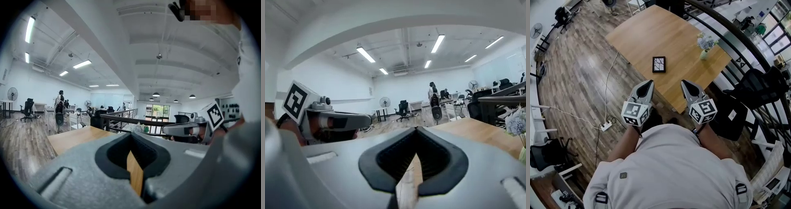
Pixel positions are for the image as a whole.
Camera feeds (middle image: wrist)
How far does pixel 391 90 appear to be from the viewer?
6045 millimetres

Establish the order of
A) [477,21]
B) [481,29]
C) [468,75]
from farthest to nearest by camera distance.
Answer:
[468,75], [481,29], [477,21]

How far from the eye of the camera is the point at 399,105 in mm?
4577

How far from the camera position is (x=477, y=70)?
14.004ft

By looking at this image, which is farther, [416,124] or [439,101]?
[416,124]

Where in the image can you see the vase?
(525, 154)

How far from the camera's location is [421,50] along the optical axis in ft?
13.55

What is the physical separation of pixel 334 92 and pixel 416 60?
4.84 metres

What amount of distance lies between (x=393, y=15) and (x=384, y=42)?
2642 millimetres

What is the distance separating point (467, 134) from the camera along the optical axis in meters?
0.67

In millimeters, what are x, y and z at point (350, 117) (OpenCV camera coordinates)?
(-84, 27, 174)

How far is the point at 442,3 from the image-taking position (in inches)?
24.41

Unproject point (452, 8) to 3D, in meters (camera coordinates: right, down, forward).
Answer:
(0.700, -1.265, 0.609)

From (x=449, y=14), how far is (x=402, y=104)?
4.05 m

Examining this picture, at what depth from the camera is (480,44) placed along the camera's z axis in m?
2.99

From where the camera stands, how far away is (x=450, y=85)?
17.254 feet

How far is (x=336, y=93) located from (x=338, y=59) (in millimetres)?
1402

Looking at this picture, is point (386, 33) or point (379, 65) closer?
point (386, 33)
